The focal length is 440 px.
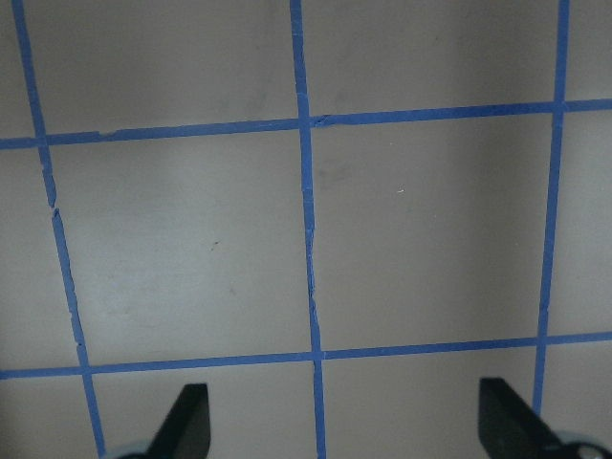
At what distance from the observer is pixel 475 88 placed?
40.9 centimetres

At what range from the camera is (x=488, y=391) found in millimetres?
138

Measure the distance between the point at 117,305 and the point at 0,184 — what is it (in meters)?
0.16

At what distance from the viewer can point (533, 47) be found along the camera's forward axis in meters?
0.40

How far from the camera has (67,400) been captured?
477 millimetres

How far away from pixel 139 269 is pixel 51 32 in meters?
0.23

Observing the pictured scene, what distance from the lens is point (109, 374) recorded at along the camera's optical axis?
47.1 cm

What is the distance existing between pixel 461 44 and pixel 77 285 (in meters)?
0.43

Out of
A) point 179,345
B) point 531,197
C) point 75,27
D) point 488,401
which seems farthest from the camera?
point 179,345

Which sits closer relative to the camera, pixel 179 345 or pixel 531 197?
pixel 531 197

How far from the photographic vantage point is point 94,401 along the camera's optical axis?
1.569ft

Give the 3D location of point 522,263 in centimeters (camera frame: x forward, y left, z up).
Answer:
(45.0, -21.8, -3.3)

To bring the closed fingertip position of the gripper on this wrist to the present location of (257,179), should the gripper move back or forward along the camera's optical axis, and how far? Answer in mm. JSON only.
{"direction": "forward", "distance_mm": 264}

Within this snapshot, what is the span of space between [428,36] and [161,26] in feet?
0.78

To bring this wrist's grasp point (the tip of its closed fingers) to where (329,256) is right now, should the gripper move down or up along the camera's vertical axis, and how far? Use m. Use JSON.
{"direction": "up", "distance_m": 0.032}

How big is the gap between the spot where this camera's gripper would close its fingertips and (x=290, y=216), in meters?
0.28

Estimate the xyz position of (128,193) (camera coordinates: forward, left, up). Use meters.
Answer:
(0.425, 0.171, 0.036)

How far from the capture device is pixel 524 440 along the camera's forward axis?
0.375 ft

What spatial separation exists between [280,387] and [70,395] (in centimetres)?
22.6

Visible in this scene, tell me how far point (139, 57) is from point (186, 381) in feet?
1.07

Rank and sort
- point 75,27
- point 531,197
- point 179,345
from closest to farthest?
1. point 75,27
2. point 531,197
3. point 179,345

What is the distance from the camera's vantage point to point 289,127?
0.41 metres

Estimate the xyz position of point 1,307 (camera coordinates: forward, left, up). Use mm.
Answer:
(449, 311, -78)

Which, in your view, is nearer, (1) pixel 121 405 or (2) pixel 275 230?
(2) pixel 275 230

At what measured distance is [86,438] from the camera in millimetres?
489

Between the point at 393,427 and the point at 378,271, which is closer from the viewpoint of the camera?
the point at 378,271

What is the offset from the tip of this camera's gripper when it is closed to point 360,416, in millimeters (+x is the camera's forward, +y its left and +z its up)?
(328, -47, -146)
